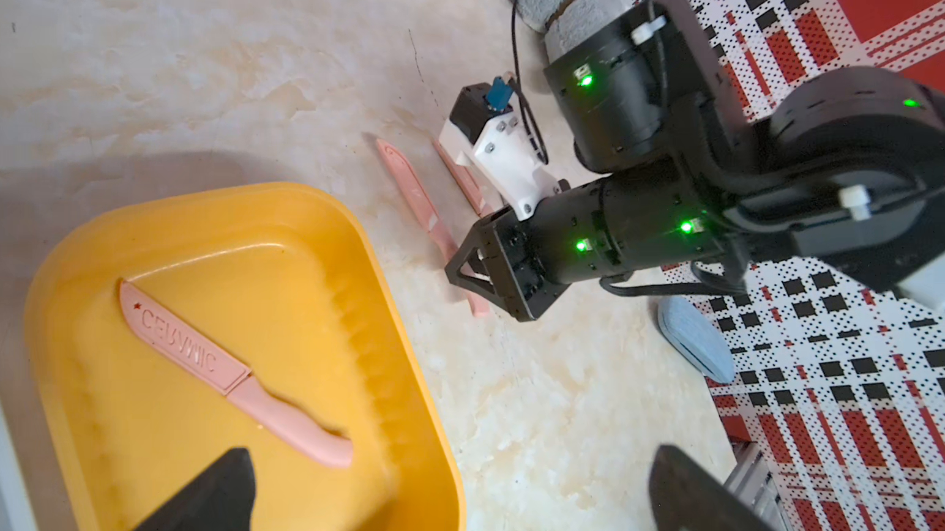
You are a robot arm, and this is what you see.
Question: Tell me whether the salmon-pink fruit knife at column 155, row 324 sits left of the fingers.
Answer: Yes

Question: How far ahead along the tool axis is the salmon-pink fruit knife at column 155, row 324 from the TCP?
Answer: 13.0 centimeters

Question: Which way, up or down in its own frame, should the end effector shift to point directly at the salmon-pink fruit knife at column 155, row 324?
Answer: Down

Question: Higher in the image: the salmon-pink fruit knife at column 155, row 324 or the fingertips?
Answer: The salmon-pink fruit knife at column 155, row 324

